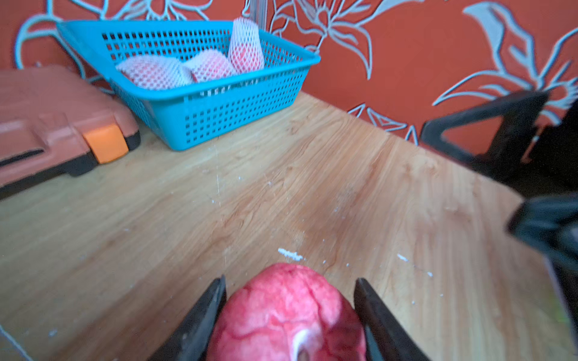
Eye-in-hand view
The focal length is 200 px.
I want to know how far the point at <407, 223> is from the camera. Report lengths in cm. Answer in a sentence.
It's 28.7 centimeters away.
When you look at this picture and think about how far things are from the camera, which would you say is nearer, the point at <110, 235> or the point at <202, 334>? Answer in a sentence.
That's the point at <202, 334>.
distance from camera to the point at <454, 341> (cm)? Tell me briefly.
About 19.4 centimeters from the camera.
What is the distance between the camera and the point at <349, 266> (cm)? Answer in a sentence.
I'd say 22.8 centimeters.
Estimate the distance between the camera and the point at <450, 208>. Report lengths in cm. Tell me briefly.
About 32.6 centimeters.
